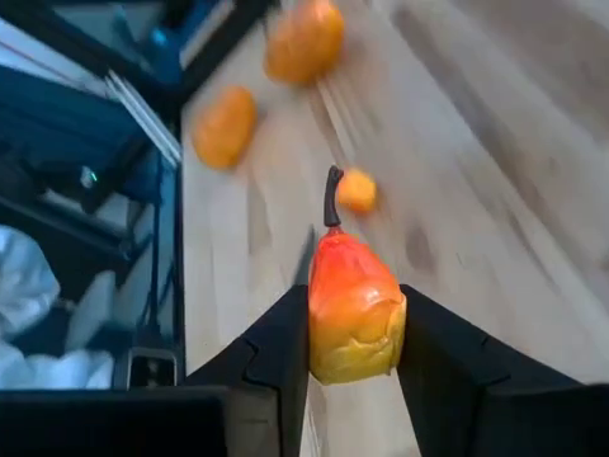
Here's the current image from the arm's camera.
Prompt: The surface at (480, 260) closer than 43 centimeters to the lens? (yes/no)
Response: yes

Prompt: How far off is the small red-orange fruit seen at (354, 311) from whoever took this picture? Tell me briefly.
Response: 8.9 centimeters, roughly.

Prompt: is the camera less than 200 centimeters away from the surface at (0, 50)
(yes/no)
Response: no

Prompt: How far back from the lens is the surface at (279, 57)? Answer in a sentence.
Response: I'd say 38.4 centimeters.

